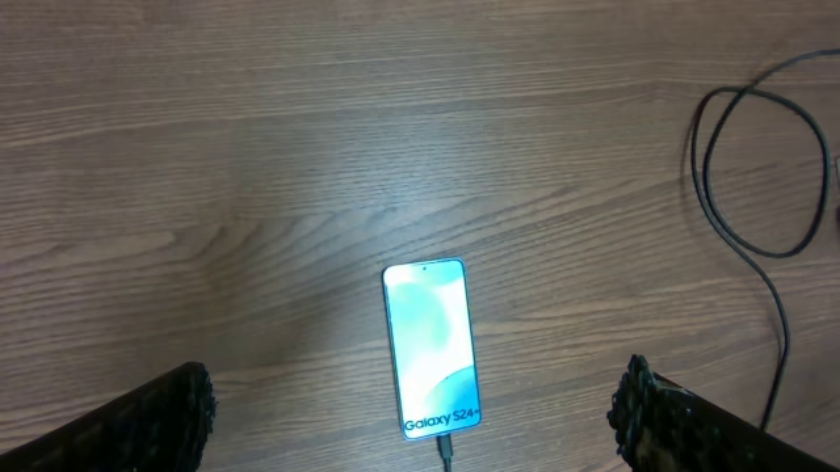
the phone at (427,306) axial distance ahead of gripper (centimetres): 25.1
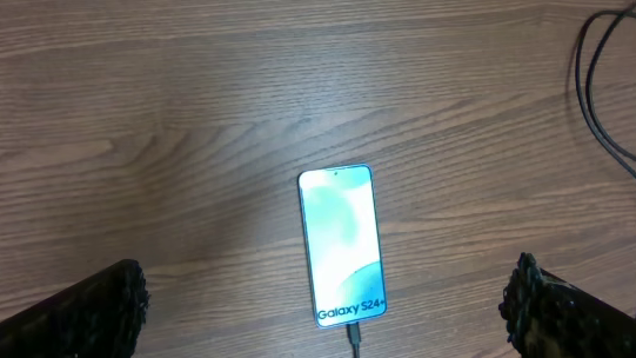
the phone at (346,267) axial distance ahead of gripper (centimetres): 22.5
